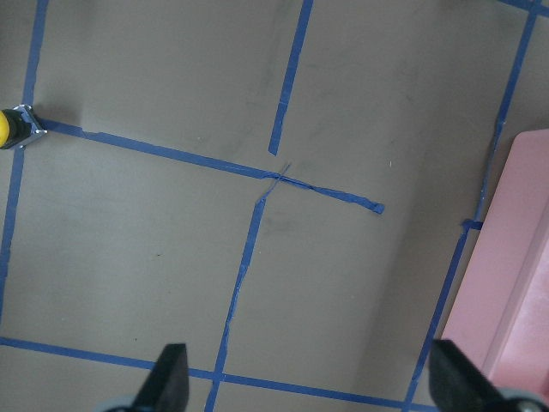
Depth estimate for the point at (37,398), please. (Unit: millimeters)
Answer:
I'd say 437 millimeters.
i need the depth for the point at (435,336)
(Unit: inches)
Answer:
18.6 inches or so.
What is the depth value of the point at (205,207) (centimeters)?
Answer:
Around 42.0 centimeters.
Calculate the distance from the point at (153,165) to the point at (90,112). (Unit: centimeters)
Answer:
7.8 centimeters
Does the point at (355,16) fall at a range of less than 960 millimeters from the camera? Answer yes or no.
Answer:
Yes.
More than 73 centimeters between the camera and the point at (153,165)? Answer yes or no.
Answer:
No.
